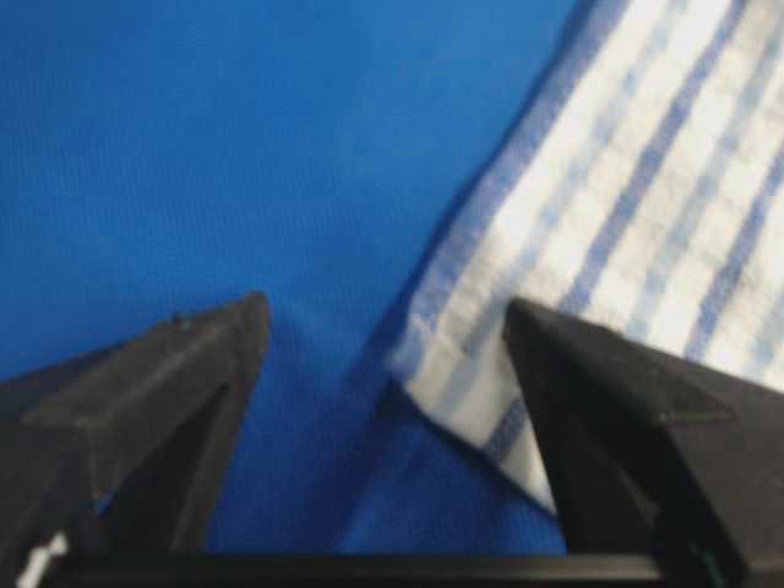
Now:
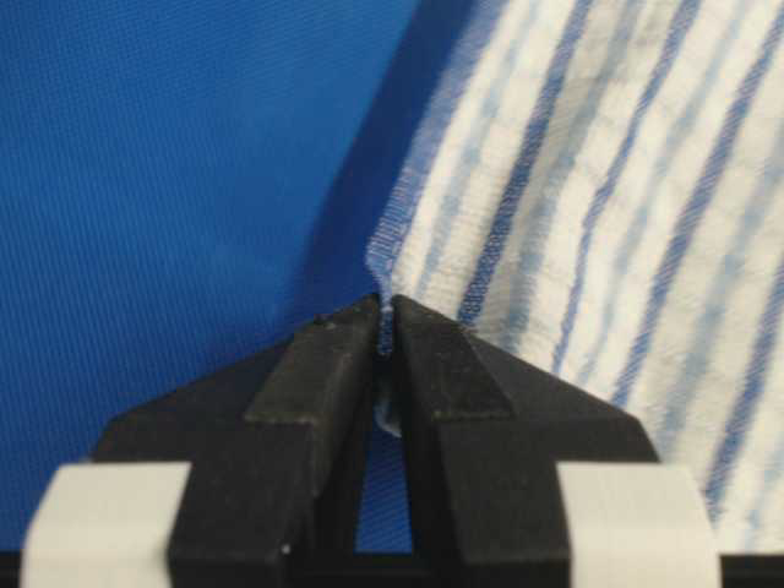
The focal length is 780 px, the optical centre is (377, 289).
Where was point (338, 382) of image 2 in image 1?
on the gripper
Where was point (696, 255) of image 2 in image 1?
out of view
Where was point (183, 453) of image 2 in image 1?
on the gripper
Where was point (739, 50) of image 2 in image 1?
out of view
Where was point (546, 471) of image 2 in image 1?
on the gripper
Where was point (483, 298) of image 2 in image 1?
moved
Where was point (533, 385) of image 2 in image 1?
on the gripper
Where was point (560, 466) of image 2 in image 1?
on the gripper
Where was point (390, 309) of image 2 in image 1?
on the gripper
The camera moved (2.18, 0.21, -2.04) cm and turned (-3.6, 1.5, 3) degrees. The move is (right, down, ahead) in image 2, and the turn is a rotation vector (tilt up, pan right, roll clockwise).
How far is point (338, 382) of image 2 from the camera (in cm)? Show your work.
In image 1: it moves with the camera, so can't triangulate
Depth by eye ≈ 10.5 cm
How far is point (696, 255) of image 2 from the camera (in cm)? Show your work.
In image 1: out of view, so can't triangulate
Depth by eye ≈ 19.7 cm
